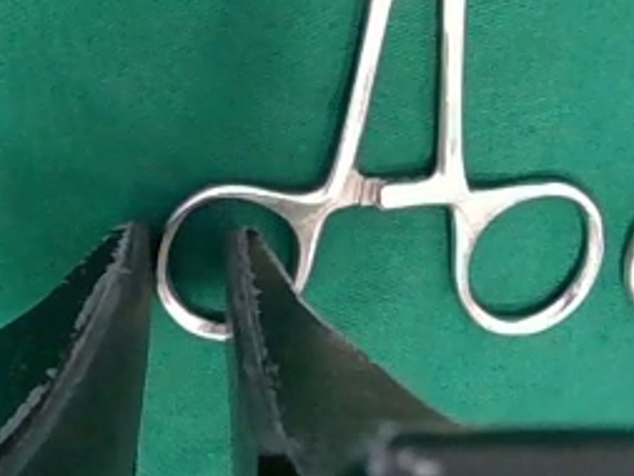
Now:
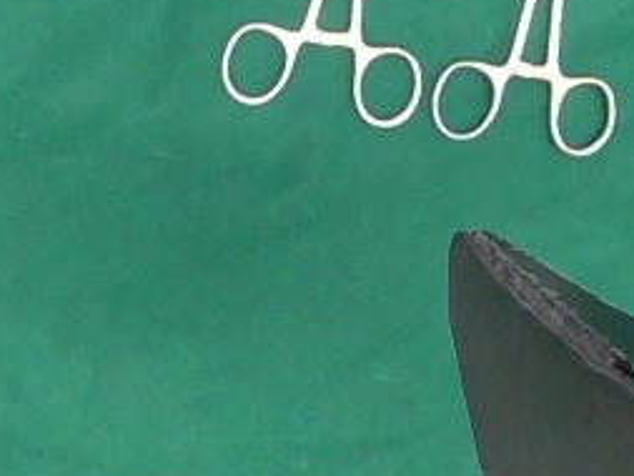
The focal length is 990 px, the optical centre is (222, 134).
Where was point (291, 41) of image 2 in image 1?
[308, 214]
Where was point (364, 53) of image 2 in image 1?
[474, 208]
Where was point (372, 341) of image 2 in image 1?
out of view
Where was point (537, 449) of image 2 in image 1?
on the gripper
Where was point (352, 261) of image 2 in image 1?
out of view
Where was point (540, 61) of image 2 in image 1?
out of view
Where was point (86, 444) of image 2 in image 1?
out of view
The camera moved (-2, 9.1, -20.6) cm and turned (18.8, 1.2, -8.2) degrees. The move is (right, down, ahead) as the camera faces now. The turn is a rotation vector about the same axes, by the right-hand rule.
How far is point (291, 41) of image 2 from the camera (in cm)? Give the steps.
In image 1: (308, 214)
Lens distortion: small
Corrected for the turn = (308, 214) rotated by (-18.8, -1.2, 8.2) degrees = (256, 573)
Parallax in y = 573 - 41 = 532 px
Pixels from centre = 573 - 134 = 439 px
Depth = (focal length * move down - pixels from centre * move ahead) / parallax = (990 * 9.1 - 439 * (-20.6)) / 532 = (9009 - (-9043.4)) / 532 = 18052.4 / 532 = 33.9 cm
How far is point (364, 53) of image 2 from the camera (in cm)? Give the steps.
In image 1: (474, 208)
Lens distortion: small
Corrected for the turn = (474, 208) rotated by (-18.8, -1.2, 8.2) degrees = (435, 592)
Parallax in y = 592 - 53 = 539 px
Pixels from centre = 592 - 134 = 458 px
Depth = (focal length * move down - pixels from centre * move ahead) / parallax = (990 * 9.1 - 458 * (-20.6)) / 539 = (9009 - (-9434.8)) / 539 = 18443.8 / 539 = 34.2 cm
